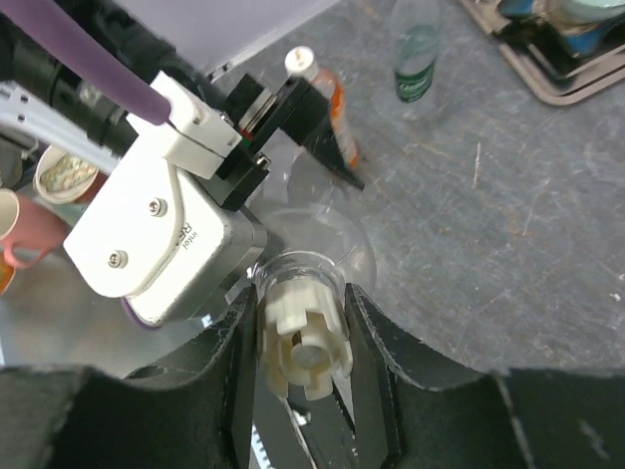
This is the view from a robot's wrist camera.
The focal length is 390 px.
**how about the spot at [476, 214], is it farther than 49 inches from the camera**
No

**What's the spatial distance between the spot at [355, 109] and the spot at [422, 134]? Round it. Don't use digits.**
Four inches

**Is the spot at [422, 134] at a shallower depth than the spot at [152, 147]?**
No

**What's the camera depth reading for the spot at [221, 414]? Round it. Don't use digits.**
Two inches

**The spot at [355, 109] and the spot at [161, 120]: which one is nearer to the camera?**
The spot at [161, 120]

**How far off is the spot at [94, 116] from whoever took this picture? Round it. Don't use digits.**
Seven inches

